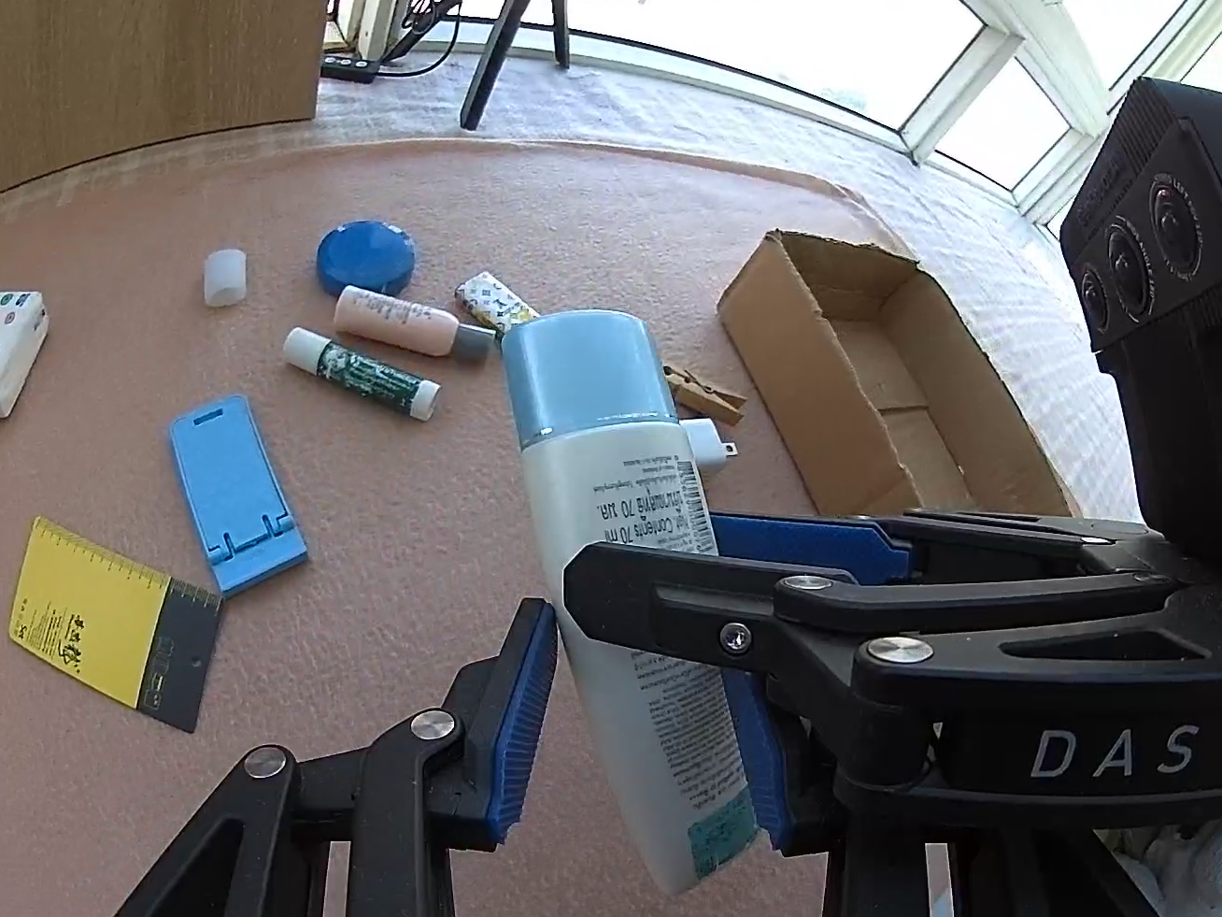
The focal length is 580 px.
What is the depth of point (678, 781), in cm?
11.1
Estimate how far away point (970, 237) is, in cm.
75.2
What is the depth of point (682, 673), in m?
0.12
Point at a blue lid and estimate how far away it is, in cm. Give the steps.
Location: (575, 368)
Edge pixels: (507, 387), (660, 360)
Apparent size = sqrt((660 - 507)^2 + (387 - 360)^2) = 155 px
Physical size ≈ 3.6 cm
Depth = focal length * physical size / apparent size = 580 * 3.6 / 155 = 13.5 cm
